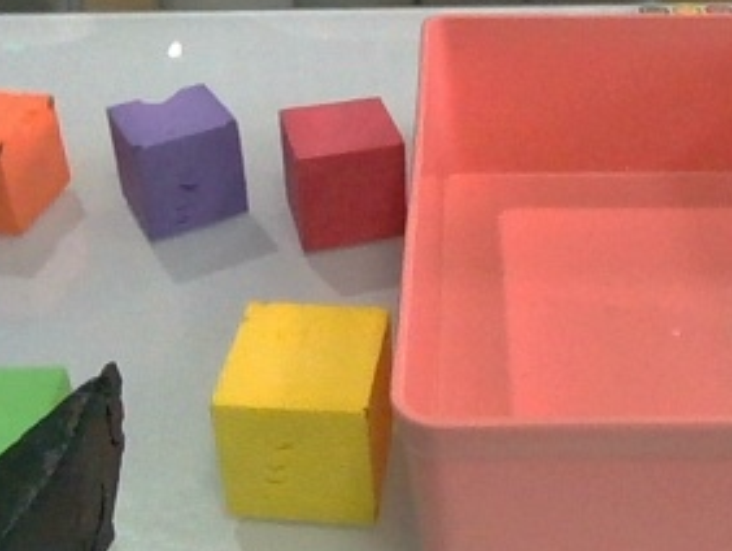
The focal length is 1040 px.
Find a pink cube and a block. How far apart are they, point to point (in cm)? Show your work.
Pink cube: pixel (346, 146), depth ~ 55.2 cm
Block: pixel (299, 406), depth ~ 38.1 cm
Difference in the image plane ~ 9.8 cm
Depth difference = 55.2 - 38.1 = 17.1 cm
Straight-line distance = sqrt(difference in the image plane**2 + depth difference**2) = sqrt(9.8**2 + 17.1**2) = 19.7 cm
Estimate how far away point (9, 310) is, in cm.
53.7
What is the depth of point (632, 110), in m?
0.619
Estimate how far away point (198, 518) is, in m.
0.417
